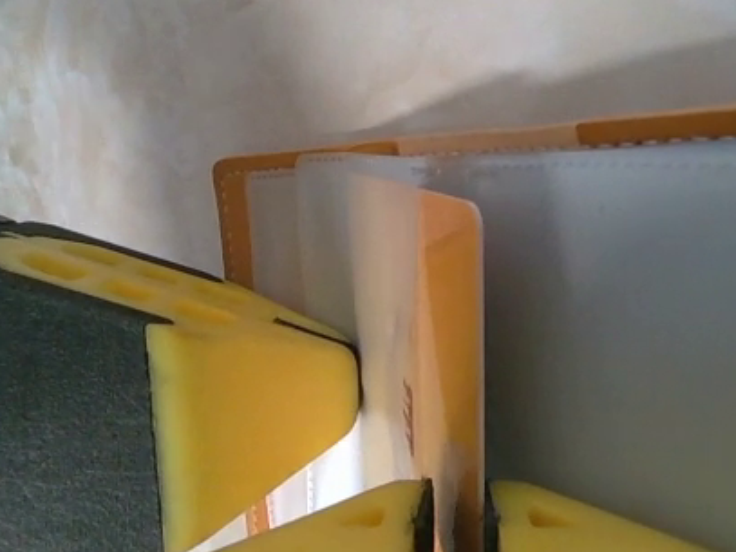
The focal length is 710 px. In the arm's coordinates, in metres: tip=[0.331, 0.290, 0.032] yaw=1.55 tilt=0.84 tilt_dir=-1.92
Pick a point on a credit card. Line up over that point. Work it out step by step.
Credit card: at (451, 348)
Spot straight below the gripper: (459, 515)
Error right in the picture ≈ -0.002 m
Error up in the picture ≈ 0.022 m
Picture right, in the arm's axes = (cos(yaw), sin(yaw)) = (cos(1.55), sin(1.55)) = (0.021, 1.000)
Picture up, in the arm's axes = (-sin(yaw), cos(yaw)) = (-1.000, 0.021)
Move = error right × picture right + error up × picture up = -0.002 × (0.021, 1.000) + 0.022 × (-1.000, 0.021) = (-0.022, -0.002) m
Target = tip + move = (0.331, 0.290) + (-0.022, -0.002) = (0.309, 0.288) m
Distance to move = √((-0.022)² + (-0.002)²) = 0.022 m
Lined up already (within 0.02 m)? 0.022 ≥ 0.02, so no
